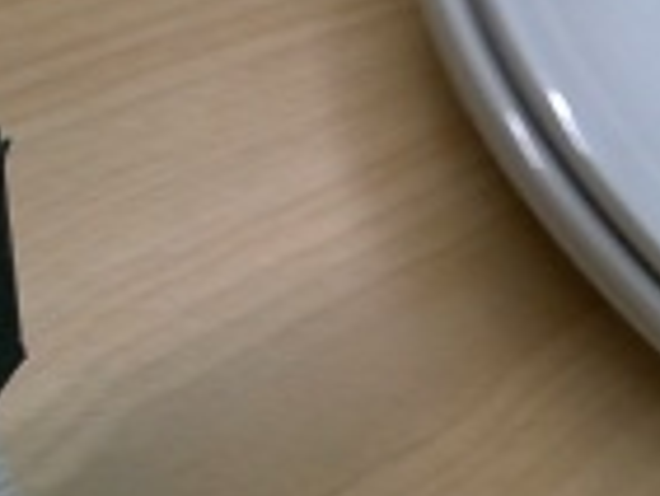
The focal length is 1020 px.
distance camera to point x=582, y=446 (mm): 148
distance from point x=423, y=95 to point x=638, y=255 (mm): 48
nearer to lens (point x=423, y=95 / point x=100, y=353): point x=100, y=353
